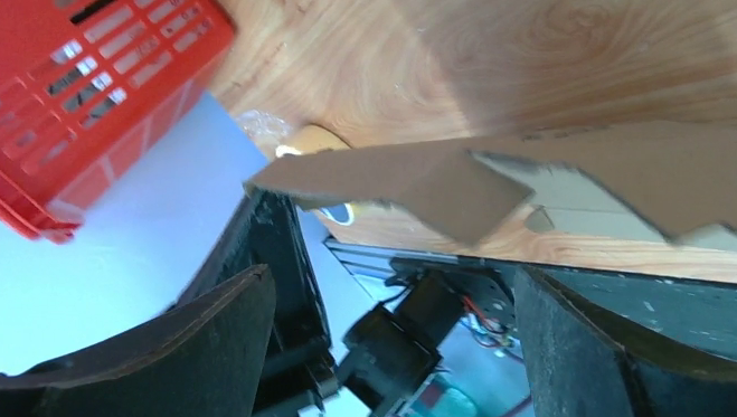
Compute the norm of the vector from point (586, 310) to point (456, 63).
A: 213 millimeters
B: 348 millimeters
A
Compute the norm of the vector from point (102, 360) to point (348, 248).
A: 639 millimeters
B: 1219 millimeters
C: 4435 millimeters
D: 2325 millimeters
A
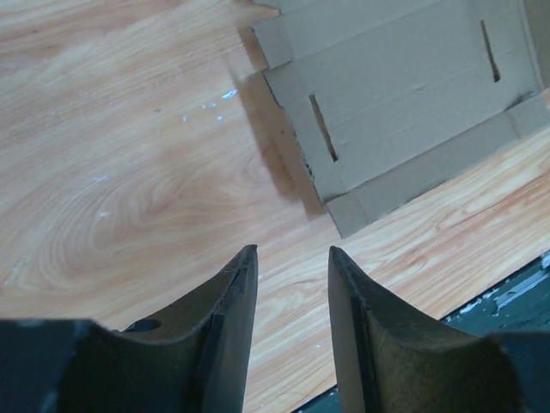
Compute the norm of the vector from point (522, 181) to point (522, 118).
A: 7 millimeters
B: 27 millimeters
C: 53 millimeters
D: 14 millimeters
C
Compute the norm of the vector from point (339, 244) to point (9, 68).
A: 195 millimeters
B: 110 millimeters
A
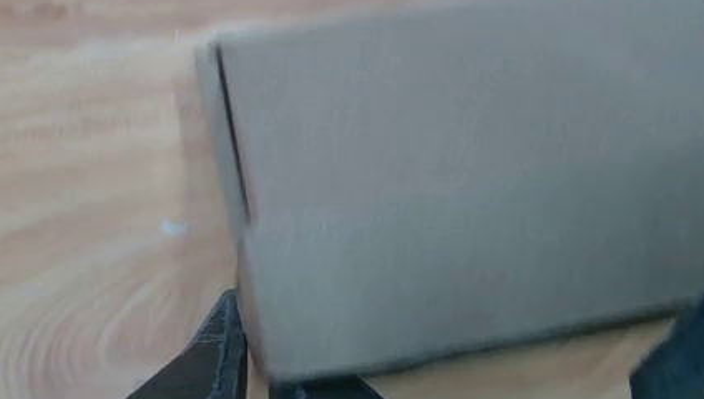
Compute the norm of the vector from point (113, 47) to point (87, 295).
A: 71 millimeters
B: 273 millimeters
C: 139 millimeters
A
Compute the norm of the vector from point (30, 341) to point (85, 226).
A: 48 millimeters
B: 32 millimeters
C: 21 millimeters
B
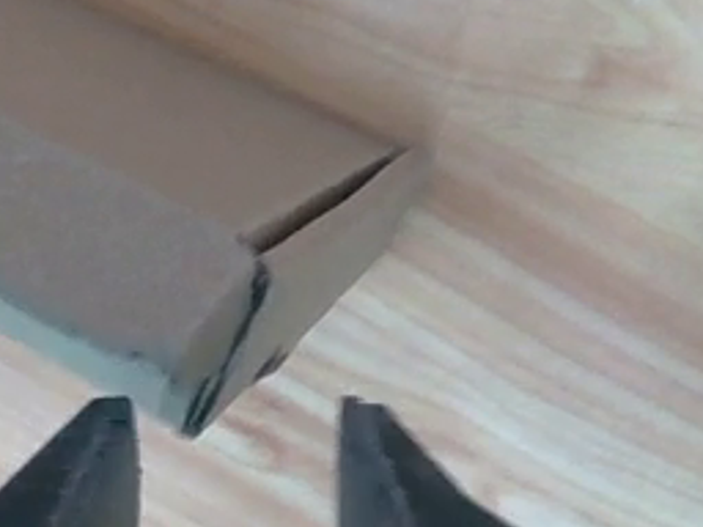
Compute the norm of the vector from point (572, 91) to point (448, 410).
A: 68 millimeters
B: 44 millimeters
A
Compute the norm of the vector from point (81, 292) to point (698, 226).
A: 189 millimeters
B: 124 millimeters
B
